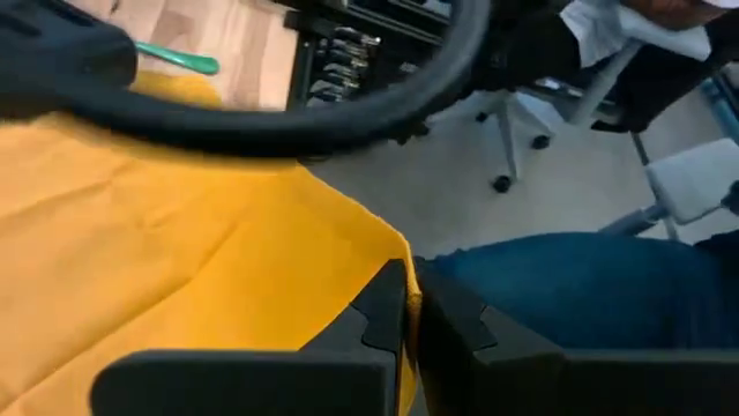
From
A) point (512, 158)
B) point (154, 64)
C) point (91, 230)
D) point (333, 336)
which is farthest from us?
point (512, 158)

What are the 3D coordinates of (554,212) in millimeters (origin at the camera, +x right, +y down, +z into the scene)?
(778, 0, 1590)

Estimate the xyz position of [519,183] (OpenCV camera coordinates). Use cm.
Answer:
(62.4, -12.3, 159.1)

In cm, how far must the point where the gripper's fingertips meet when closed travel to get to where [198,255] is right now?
24.9

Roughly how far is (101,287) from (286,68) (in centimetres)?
30.0

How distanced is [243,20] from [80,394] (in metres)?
0.412

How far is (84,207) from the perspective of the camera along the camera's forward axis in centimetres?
29.1

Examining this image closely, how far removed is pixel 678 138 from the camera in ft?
7.338

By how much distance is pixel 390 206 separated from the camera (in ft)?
4.322

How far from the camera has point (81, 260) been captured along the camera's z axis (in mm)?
274

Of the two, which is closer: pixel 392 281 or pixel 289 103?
pixel 392 281

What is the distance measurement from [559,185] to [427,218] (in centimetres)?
73.7

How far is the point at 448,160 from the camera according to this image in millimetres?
1516

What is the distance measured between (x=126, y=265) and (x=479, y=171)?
1429mm

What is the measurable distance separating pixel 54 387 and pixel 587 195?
1920mm

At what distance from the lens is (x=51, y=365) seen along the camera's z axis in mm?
242

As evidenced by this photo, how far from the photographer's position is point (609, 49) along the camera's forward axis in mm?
768

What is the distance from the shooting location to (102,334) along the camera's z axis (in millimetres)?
260

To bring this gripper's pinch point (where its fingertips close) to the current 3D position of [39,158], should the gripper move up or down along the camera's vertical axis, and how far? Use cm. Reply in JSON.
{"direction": "up", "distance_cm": 6.1}

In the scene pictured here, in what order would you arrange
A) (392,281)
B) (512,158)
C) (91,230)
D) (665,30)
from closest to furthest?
(392,281), (91,230), (665,30), (512,158)

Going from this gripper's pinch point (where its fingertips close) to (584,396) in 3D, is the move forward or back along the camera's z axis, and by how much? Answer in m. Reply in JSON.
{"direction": "back", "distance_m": 0.074}

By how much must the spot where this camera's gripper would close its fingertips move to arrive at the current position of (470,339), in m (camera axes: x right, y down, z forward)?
(0.006, 0.002, -0.048)

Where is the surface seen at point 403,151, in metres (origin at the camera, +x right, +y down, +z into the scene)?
(0.120, -0.232, 1.451)

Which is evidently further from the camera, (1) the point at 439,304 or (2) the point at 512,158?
(2) the point at 512,158

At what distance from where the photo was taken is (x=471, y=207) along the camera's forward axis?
144.5 cm

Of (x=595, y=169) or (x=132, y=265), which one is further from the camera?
(x=595, y=169)

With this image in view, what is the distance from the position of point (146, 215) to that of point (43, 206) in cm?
6.8
